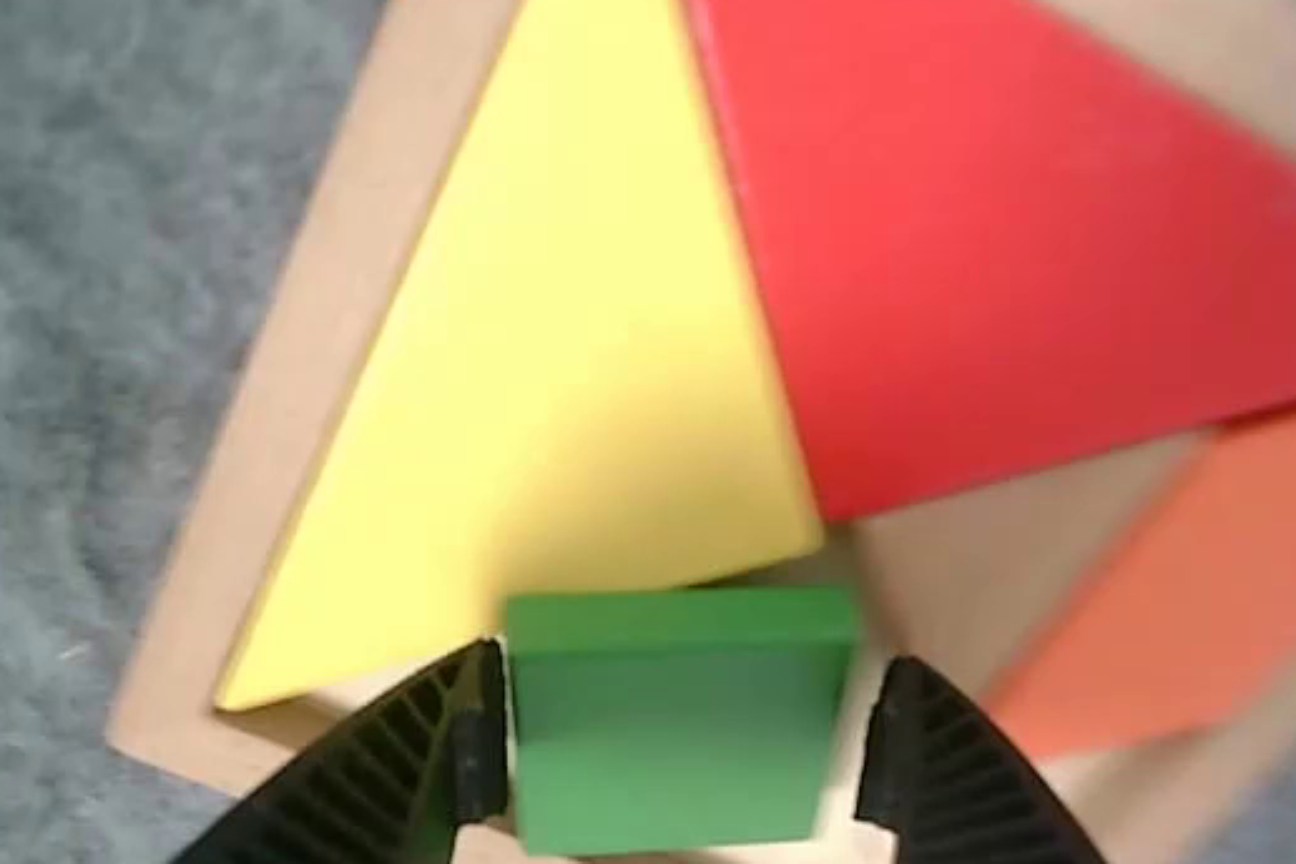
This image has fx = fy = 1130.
1. The wooden tray @ x=332, y=330 is how far from the camera?
The wooden tray @ x=332, y=330 sits about 11.4 cm away.
2. Point to a yellow triangle, then give the depth in centimeters.
x=566, y=383, 11.8 cm
3. Where in the image do you see a red triangle, and how far from the camera (in centimeters)?
x=990, y=182, 11.0 cm
